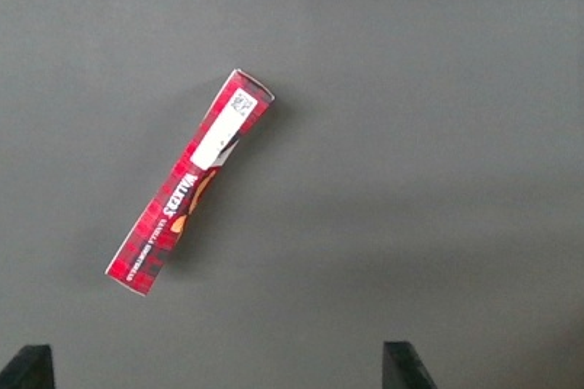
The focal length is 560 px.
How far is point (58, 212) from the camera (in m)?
0.571
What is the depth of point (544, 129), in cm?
56.2
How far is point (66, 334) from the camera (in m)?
0.595
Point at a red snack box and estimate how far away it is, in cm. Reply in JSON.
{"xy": [191, 182], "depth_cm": 50.0}
